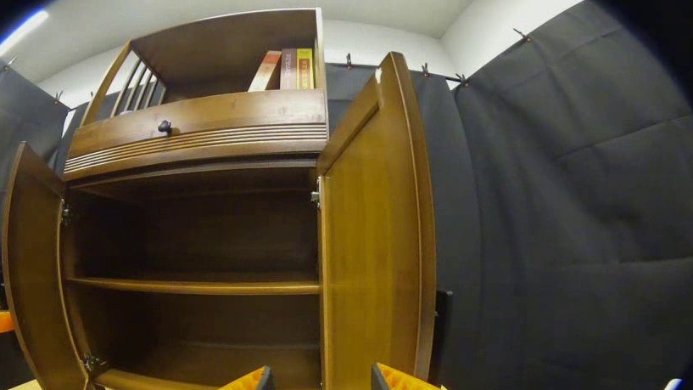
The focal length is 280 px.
<question>What's the extra depth of point 455,177 beyond point 282,157?
A: 31.2 cm B: 58.3 cm</question>
<answer>B</answer>
<question>What's the extra depth of point 234,206 beyond point 361,250?
A: 49.9 cm B: 30.6 cm</question>
<answer>A</answer>
<question>What's the extra depth of point 523,292 beyond point 363,131?
A: 12.5 cm B: 6.5 cm C: 24.0 cm D: 46.1 cm</question>
<answer>D</answer>
